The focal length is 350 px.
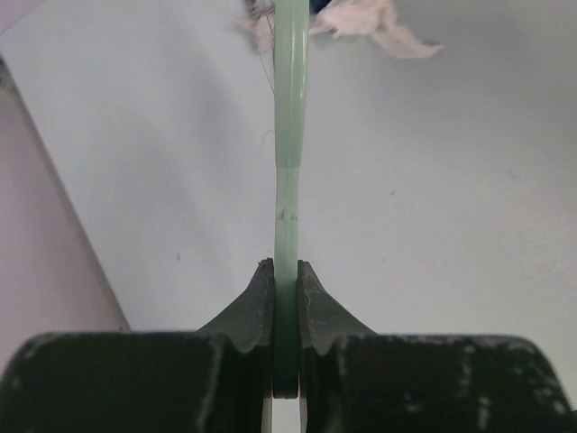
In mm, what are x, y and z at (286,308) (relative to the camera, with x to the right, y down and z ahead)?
(-2, 25, 101)

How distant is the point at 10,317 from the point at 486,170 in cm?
50.8

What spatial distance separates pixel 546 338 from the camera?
1.144ft

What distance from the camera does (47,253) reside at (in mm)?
432

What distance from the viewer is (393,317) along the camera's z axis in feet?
1.239

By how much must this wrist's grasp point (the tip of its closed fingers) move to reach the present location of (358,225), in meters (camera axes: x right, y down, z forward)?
(0.074, -0.011, 0.231)

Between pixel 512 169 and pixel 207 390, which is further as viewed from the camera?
pixel 512 169

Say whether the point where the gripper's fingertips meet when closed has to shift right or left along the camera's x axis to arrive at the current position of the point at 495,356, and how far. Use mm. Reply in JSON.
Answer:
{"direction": "right", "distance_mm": 21}

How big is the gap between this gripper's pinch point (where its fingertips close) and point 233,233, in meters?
0.269

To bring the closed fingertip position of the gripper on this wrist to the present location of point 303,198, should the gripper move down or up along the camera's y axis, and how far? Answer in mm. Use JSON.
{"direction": "up", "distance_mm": 41}

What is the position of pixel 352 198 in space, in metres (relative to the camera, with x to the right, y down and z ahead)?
(0.065, -0.024, 0.381)

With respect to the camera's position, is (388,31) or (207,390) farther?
(388,31)

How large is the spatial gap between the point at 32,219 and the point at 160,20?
0.290 m

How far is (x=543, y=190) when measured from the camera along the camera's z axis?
34.3 cm

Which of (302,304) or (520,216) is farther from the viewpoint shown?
(520,216)

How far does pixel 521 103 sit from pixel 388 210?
0.165 meters

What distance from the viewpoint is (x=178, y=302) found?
42.8cm

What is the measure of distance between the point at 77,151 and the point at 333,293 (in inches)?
14.36

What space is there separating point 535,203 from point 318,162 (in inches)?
8.69

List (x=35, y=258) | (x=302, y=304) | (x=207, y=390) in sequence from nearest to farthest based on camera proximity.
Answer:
(x=207, y=390) → (x=302, y=304) → (x=35, y=258)

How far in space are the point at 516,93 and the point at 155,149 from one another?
396 mm

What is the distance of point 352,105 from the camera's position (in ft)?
1.235

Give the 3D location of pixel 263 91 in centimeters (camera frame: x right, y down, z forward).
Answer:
(-3.2, -14.4, 39.5)

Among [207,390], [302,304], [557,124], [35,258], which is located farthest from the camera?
[35,258]

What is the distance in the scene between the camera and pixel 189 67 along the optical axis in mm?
410

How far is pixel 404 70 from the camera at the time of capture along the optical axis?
0.365 m

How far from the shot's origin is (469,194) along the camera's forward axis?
357 millimetres
